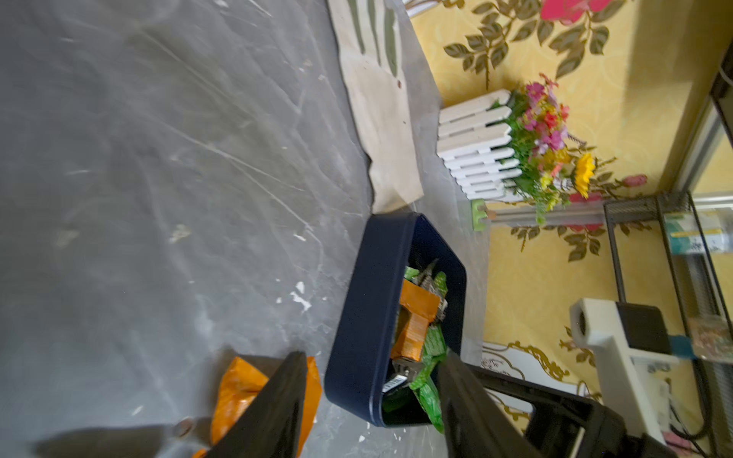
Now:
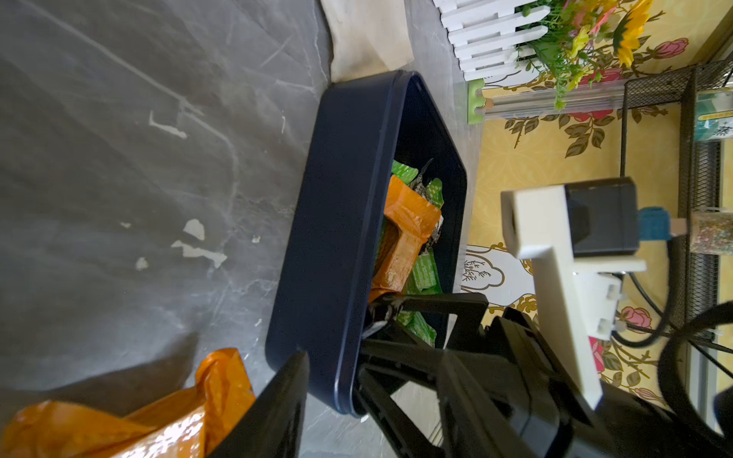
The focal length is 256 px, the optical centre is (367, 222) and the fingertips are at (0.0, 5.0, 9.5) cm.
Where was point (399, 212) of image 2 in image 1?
[408, 301]
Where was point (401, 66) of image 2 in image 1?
[415, 200]
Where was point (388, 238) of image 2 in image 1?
[402, 318]
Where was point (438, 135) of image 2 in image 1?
[442, 245]
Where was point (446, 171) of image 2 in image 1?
[449, 267]
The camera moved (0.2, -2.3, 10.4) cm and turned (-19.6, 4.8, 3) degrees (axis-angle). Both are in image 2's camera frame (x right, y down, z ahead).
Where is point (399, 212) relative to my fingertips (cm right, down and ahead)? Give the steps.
Same point in image 1: (408, 301)
Lens distortion: small, but non-square pixels can throw off triangulation
Depth ≈ 18.1 cm
Right of the camera = (x - centre x) * depth / focal length = (399 - 367) * 18.1 / 256 = 2.3 cm
Down from the camera = (y - centre y) * depth / focal length = (212 - 222) * 18.1 / 256 = -0.7 cm
From the fingertips = (right, down, depth) - fingertips = (2.3, -0.7, 18.1) - (0.0, 5.0, 9.5) = (2.3, -5.7, 8.6) cm
Is that point where the fingertips would close? no
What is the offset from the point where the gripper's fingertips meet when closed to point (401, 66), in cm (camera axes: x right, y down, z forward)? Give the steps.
Same point in image 1: (415, 200)
Lens distortion: small, but non-square pixels can throw off triangulation
Depth ≈ 23.8 cm
Right of the camera ≈ 3.1 cm
Down from the camera ≈ -13.6 cm
From the fingertips = (right, down, depth) - fingertips = (3.1, -13.6, 23.8) - (0.0, 5.0, 9.5) = (3.1, -18.6, 14.3) cm
Is that point where the fingertips would close? no
